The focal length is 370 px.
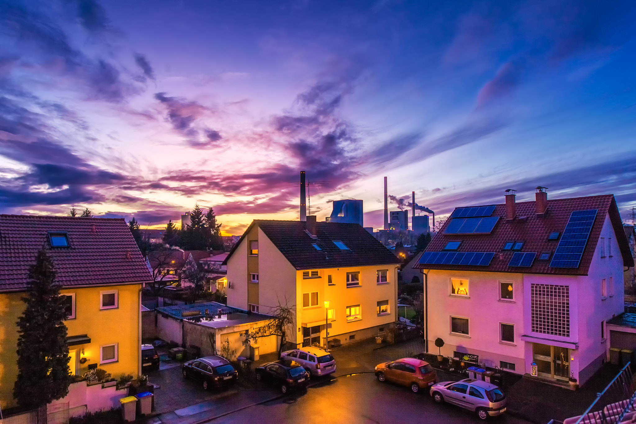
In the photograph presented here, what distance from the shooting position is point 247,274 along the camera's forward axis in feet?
101

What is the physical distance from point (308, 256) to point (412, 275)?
35.5 metres

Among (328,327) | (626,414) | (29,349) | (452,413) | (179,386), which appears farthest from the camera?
(328,327)

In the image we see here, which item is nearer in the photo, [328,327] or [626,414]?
[626,414]

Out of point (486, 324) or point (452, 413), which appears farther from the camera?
point (486, 324)

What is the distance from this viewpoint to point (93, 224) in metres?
21.2

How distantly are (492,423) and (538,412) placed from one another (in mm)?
2597

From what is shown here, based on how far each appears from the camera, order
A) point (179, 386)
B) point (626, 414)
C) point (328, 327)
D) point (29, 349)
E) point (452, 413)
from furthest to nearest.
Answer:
point (328, 327) → point (179, 386) → point (452, 413) → point (29, 349) → point (626, 414)

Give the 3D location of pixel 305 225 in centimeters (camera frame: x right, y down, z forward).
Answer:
(-113, 114, 3231)

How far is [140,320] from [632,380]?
24.3m

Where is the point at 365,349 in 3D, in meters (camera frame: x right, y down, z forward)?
(3.55, 10.17, 27.30)

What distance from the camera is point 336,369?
23.1 meters

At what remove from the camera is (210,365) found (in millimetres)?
19656

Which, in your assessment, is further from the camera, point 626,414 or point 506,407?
point 506,407

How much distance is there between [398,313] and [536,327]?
60.4ft

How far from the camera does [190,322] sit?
84.3ft

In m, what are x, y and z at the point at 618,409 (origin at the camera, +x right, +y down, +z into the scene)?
(9.94, 6.53, 12.22)

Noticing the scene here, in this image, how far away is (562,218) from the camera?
22328 mm

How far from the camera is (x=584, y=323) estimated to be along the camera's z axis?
19.5m

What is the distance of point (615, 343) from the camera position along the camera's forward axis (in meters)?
22.4

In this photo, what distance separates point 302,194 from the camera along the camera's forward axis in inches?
3059

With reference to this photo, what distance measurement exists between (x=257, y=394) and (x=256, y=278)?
38.2 ft

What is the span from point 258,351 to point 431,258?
13.2 meters
